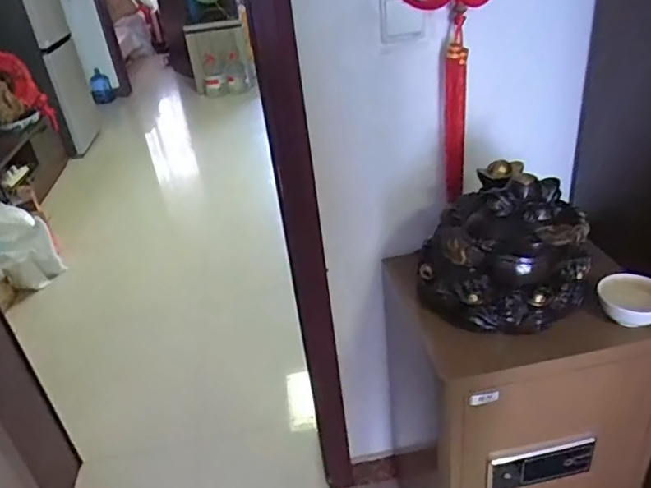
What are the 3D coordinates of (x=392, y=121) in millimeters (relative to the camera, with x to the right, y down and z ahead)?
(137, -252, 1106)

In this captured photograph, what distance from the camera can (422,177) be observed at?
1155 millimetres

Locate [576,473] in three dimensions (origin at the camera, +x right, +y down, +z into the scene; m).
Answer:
(0.486, 0.445, 1.043)

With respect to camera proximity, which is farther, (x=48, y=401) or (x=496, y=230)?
(x=48, y=401)

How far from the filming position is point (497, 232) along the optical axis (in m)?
0.880

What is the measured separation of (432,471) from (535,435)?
2.220 ft

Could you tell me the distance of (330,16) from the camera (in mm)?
987

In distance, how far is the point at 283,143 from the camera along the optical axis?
1070 mm

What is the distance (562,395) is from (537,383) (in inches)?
2.76

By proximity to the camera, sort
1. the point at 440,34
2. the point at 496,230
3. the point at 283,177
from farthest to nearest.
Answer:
the point at 283,177 > the point at 440,34 > the point at 496,230

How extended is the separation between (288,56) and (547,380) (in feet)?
2.377

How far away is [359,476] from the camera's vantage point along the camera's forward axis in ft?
5.291

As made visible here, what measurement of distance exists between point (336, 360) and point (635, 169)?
0.841m

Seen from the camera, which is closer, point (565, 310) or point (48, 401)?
point (565, 310)

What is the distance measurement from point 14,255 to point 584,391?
8.381ft

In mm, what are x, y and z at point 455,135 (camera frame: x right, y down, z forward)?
(272, -226, 1127)

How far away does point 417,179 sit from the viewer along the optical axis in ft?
3.808

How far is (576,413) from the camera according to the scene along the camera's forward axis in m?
0.989

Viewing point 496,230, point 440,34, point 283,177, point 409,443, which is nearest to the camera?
point 496,230

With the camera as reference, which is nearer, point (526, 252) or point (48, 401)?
point (526, 252)

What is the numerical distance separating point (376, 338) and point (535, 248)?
2.044 ft

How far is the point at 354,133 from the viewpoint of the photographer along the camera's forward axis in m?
1.154

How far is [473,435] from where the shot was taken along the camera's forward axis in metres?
1.009
